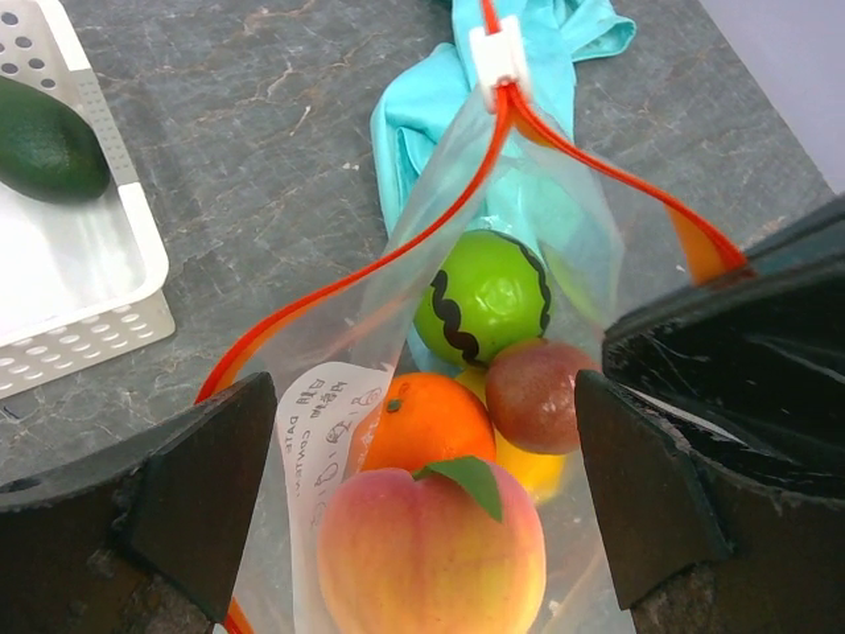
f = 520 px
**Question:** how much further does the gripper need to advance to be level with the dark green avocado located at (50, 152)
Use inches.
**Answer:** Approx. 7.1 inches.

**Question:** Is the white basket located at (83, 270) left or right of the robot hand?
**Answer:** Left, no doubt.

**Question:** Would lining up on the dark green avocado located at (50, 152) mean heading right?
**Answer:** no

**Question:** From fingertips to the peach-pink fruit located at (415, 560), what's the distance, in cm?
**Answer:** roughly 5.4 centimeters

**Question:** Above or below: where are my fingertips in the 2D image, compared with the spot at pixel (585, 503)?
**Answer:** In the 2D image, the fingertips are above the spot at pixel (585, 503).

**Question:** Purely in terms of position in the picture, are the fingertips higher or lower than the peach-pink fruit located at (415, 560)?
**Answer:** In the picture, the fingertips appear higher than the peach-pink fruit located at (415, 560).

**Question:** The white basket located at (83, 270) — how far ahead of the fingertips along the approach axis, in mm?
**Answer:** Close to 150 millimeters.

